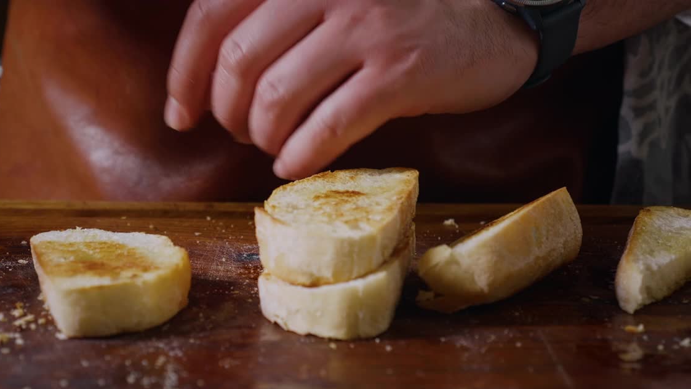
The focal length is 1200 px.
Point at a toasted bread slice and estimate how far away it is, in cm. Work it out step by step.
Position in the image: (111, 280)
Opposite edges: (38, 274), (189, 286)
Apparent size = sqrt((189 - 38)**2 + (286 - 274)**2) = 151 px
Real size ~ 6.7 cm
Depth = focal length * real size / apparent size = 1200 * 6.7 / 151 = 53.2 cm
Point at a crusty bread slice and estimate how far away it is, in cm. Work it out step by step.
Position in the image: (503, 255)
Opposite edges: (418, 300), (578, 216)
Apparent size = sqrt((578 - 418)**2 + (300 - 216)**2) = 181 px
Real size ~ 8.1 cm
Depth = focal length * real size / apparent size = 1200 * 8.1 / 181 = 53.7 cm
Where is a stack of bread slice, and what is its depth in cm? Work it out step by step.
Position in the image: (337, 252)
Opposite edges: (288, 328), (391, 168)
Apparent size = sqrt((391 - 288)**2 + (328 - 168)**2) = 190 px
Real size ~ 8.3 cm
Depth = focal length * real size / apparent size = 1200 * 8.3 / 190 = 52.4 cm
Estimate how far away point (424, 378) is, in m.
0.486
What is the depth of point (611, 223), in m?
0.654
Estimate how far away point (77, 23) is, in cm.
71.1
